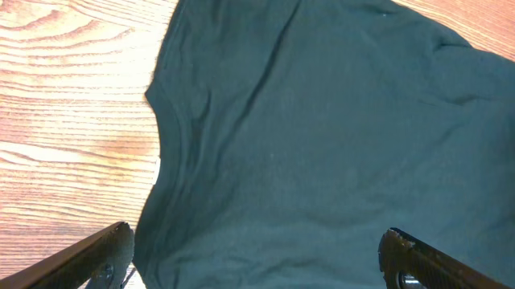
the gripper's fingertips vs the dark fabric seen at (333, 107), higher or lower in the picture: lower
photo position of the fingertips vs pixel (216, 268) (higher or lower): higher
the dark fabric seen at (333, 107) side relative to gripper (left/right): right
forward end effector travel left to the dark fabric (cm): 24
